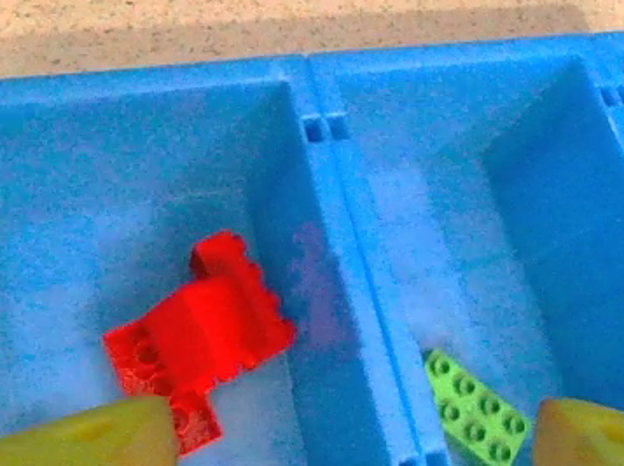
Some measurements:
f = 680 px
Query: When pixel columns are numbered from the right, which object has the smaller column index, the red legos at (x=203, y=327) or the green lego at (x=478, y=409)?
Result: The green lego
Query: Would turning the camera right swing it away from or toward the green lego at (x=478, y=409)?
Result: Toward
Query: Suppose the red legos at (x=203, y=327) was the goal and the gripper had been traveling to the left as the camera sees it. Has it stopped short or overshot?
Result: Stopped short
